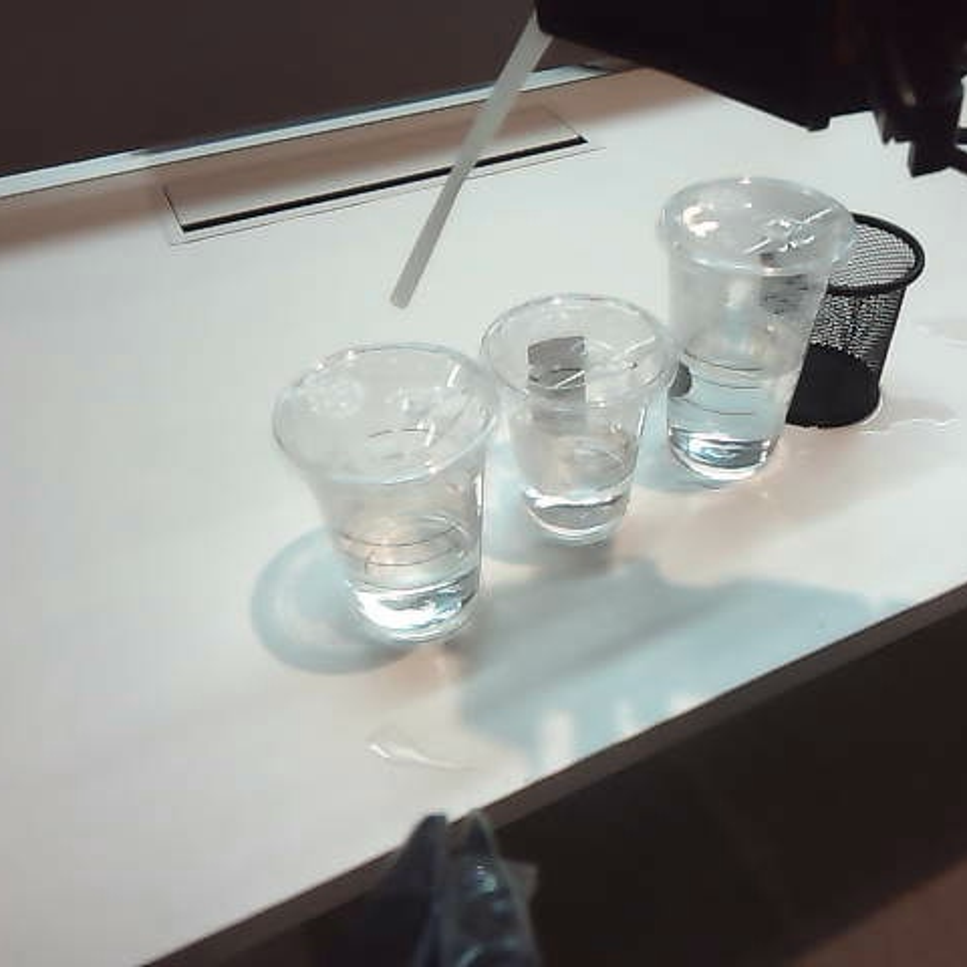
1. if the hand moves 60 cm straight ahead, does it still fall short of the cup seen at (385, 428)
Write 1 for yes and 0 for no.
0
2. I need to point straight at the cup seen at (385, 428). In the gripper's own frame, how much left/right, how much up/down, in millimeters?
Shift 59 mm left and 85 mm down.
